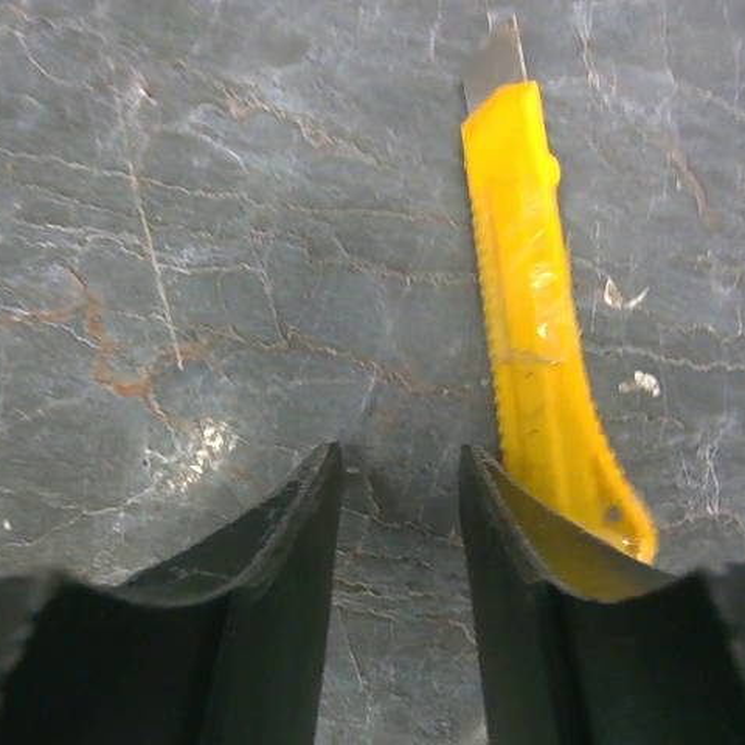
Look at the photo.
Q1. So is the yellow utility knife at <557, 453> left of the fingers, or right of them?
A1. Right!

